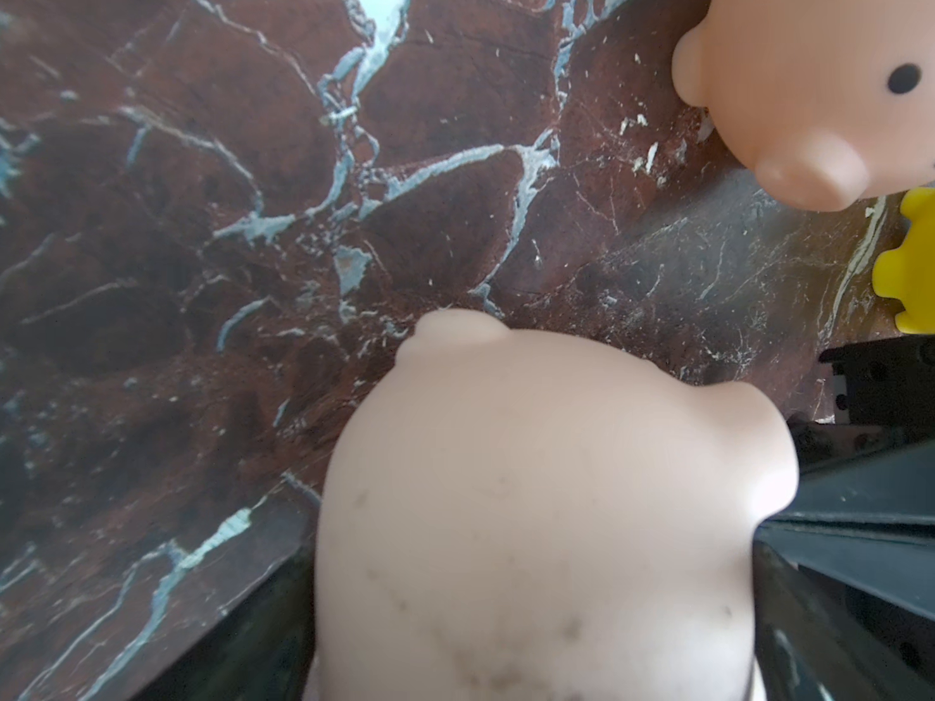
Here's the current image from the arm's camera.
Question: Suppose you stand behind the camera facing the same way. Which shoulder, left or right, is the peach-pink piggy bank @ <877, 59> farther from?
Answer: Left

Question: Suppose the planner mirrors the frame horizontally. Which side, left or right, holds the peach-pink piggy bank @ <877, 59>?
Answer: Left

